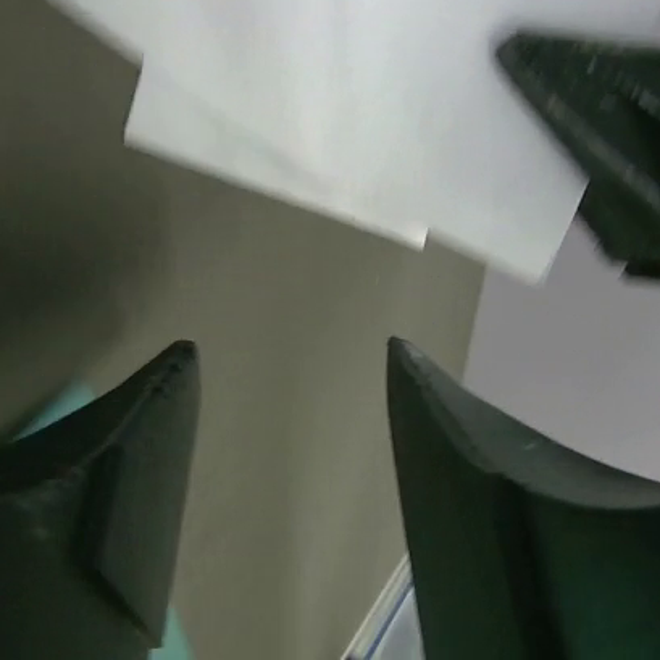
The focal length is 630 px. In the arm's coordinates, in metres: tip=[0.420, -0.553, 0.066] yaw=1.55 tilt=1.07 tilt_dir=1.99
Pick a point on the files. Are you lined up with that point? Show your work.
Files: pixel (326, 47)
Spot straight below the gripper: (175, 322)
Offset right in the picture ≈ 0.068 m
Offset up in the picture ≈ 0.059 m
Picture right, in the arm's axes = (cos(yaw), sin(yaw)) = (cos(1.55), sin(1.55)) = (0.021, 1.000)
Picture up, in the arm's axes = (-sin(yaw), cos(yaw)) = (-1.000, 0.021)
Move = offset right * picture right + offset up * picture up = 0.068 * (0.021, 1.000) + 0.059 * (-1.000, 0.021) = (-0.058, 0.069) m
Target = tip + move = (0.420, -0.553) + (-0.058, 0.069) = (0.362, -0.484) m
Length of the move = sqrt((-0.058)^2 + 0.069^2) = 0.090 m
Lined up (within 0.02 m)? 0.090 >= 0.02, so no
